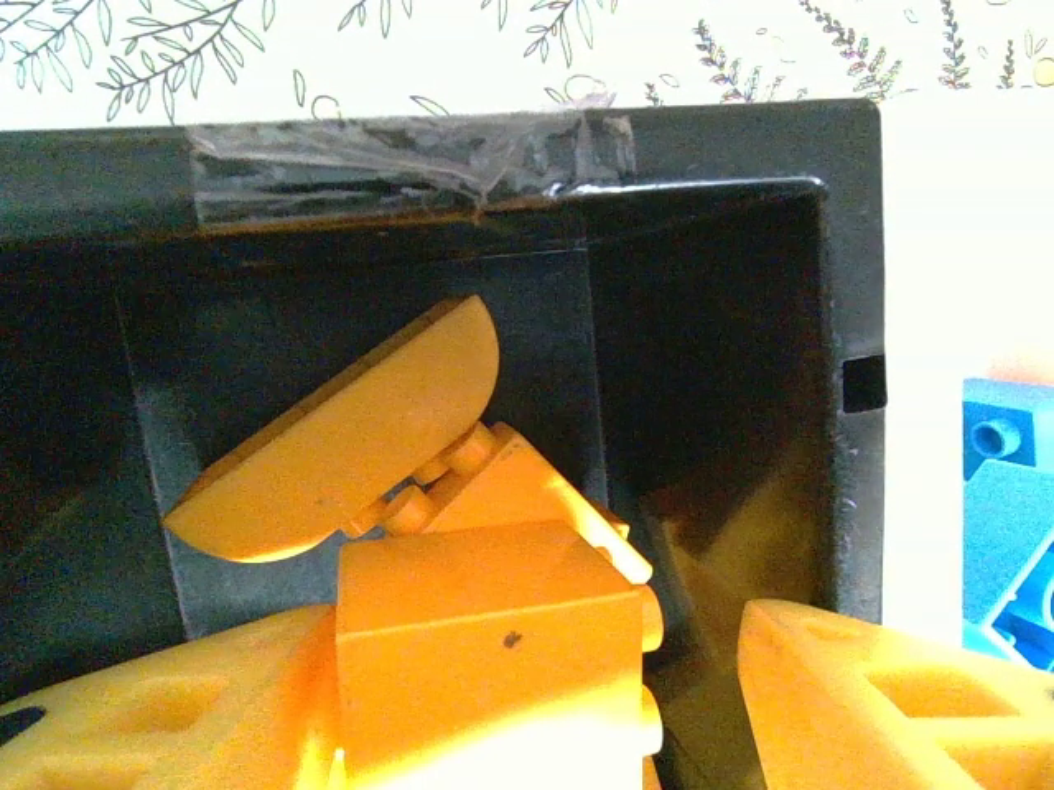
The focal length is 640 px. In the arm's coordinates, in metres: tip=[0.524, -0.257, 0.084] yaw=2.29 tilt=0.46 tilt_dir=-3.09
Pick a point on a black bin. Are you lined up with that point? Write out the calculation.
Black bin: pixel (708, 313)
Where the gripper would land: (544, 630)
Gap right in the image ≈ 0.034 m
Gap up in the image ≈ 0.046 m
Image right, in the arm's axes = (cos(yaw), sin(yaw)) = (cos(2.29), sin(2.29)) = (-0.659, 0.752)
Image up, in the arm's axes = (-sin(yaw), cos(yaw)) = (-0.752, -0.659)
Move = gap right * image right + gap up * image up = 0.034 * (-0.659, 0.752) + 0.046 * (-0.752, -0.659) = (-0.057, -0.005) m
Target = tip + move = (0.524, -0.257) + (-0.057, -0.005) = (0.467, -0.262) m
Distance to move = sqrt((-0.057)^2 + (-0.005)^2) = 0.057 m
Lined up (within 0.02 m)? 0.057 >= 0.02, so no
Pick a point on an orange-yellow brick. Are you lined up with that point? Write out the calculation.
Orange-yellow brick: pixel (488, 634)
Where the gripper would land: (544, 630)
Gap right in the image ≈ -0.010 m
Gap up in the image ≈ 0.005 m
Image right, in the arm's axes = (cos(yaw), sin(yaw)) = (cos(2.29), sin(2.29)) = (-0.659, 0.752)
Image up, in the arm's axes = (-sin(yaw), cos(yaw)) = (-0.752, -0.659)
Move = gap right * image right + gap up * image up = -0.010 * (-0.659, 0.752) + 0.005 * (-0.752, -0.659) = (0.003, -0.011) m
Target = tip + move = (0.524, -0.257) + (0.003, -0.011) = (0.527, -0.268) m
Distance to move = sqrt(0.003^2 + (-0.011)^2) = 0.011 m
Lined up (within 0.02 m)? 0.011 < 0.02, so yes
